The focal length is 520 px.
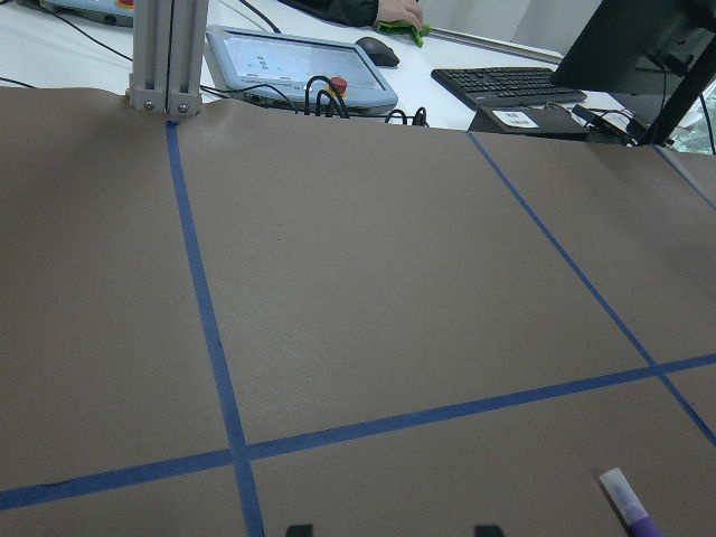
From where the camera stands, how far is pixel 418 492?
0.33 meters

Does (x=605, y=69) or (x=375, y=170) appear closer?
(x=375, y=170)

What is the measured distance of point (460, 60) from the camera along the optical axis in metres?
1.24

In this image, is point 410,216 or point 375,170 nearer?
point 410,216

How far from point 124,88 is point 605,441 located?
73.9 centimetres

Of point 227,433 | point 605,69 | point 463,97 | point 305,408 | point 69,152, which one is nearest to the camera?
point 227,433

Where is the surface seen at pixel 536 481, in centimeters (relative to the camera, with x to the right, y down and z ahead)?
(12.5, 14.8, 36.4)

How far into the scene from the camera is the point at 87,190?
42.8 centimetres

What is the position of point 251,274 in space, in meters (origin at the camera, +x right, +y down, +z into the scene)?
(-0.086, 0.003, 0.419)

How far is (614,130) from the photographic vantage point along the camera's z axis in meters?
1.08

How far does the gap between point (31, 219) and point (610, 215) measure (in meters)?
0.65

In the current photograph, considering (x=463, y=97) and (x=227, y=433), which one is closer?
(x=227, y=433)

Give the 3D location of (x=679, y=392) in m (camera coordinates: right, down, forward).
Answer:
(0.296, 0.112, 0.477)

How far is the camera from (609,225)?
660 millimetres

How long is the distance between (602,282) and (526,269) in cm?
9.5

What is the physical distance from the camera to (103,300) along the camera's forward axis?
360 mm

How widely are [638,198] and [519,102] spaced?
1.508 ft

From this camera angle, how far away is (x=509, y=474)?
361 millimetres

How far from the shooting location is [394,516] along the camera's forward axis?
12.44 inches

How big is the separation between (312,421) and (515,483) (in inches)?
5.76

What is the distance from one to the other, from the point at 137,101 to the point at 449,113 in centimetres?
64.7

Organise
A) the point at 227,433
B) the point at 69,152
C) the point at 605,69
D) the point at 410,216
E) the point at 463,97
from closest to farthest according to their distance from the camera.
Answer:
the point at 227,433 → the point at 69,152 → the point at 410,216 → the point at 605,69 → the point at 463,97

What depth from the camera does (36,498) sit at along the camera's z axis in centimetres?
26.6
